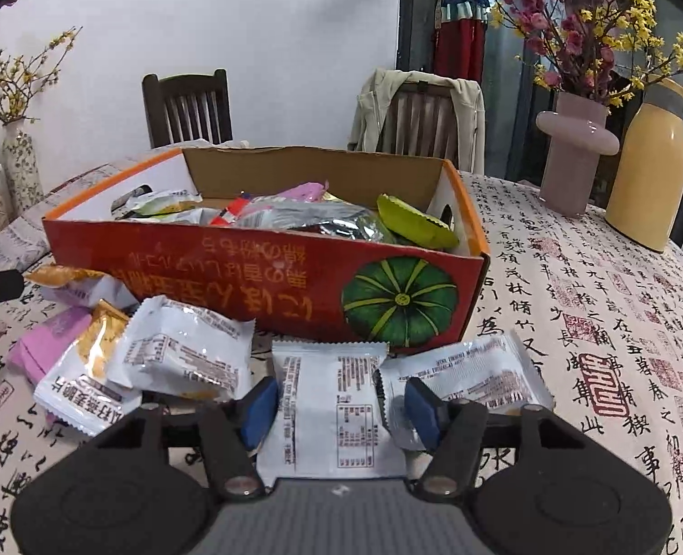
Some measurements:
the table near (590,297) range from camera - 25.3 centimeters
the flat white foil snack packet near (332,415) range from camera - 12.5 centimeters
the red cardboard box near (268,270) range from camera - 17.2 centimeters
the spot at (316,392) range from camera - 13.3 centimeters
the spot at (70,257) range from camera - 20.3 centimeters
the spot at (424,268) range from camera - 15.4 centimeters
